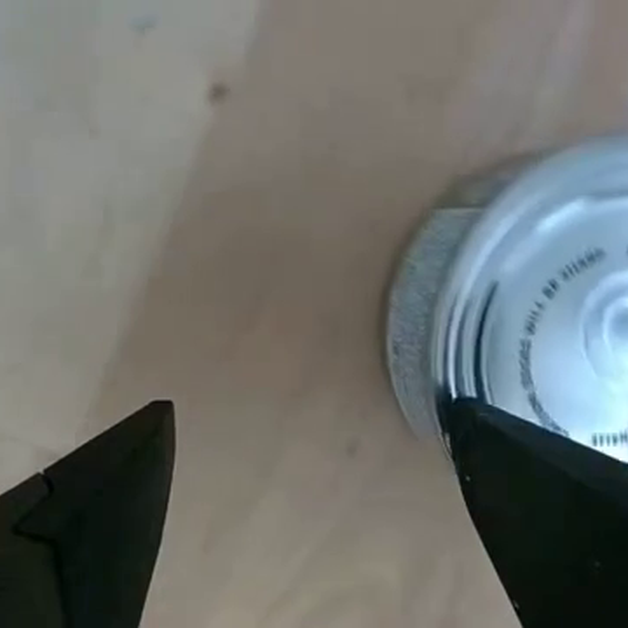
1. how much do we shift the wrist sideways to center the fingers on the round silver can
About 6.3 cm to the right, I think.
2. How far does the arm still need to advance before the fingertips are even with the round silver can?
Close to 1.7 cm.
